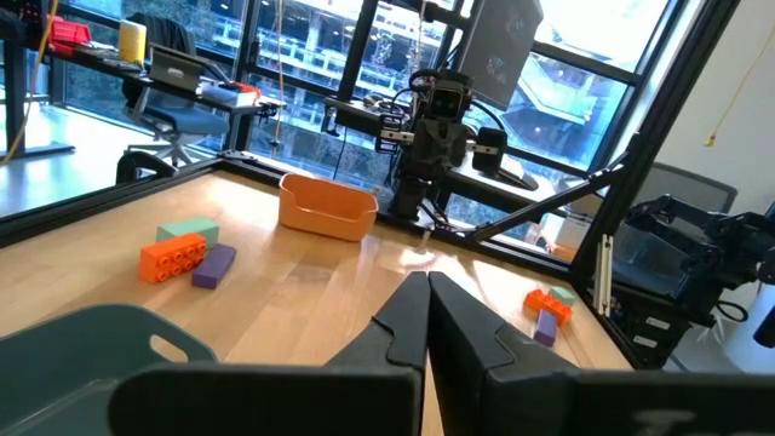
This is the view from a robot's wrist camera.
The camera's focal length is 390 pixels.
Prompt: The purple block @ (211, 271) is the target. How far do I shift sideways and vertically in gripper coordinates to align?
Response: 20.2 centimetres to the left, then 13.5 centimetres down.

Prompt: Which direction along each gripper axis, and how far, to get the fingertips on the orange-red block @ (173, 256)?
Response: 23.3 centimetres to the left, then 11.3 centimetres down, then 26.3 centimetres forward.

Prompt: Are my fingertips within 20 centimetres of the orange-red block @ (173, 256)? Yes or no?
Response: No.

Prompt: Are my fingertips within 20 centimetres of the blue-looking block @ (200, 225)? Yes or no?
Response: No.

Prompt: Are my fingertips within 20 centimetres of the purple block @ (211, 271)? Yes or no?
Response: No.

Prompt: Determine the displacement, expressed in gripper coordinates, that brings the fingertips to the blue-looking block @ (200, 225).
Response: 23.6 centimetres to the left, then 10.6 centimetres down, then 33.2 centimetres forward.

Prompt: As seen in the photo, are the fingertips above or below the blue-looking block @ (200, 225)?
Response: Below.

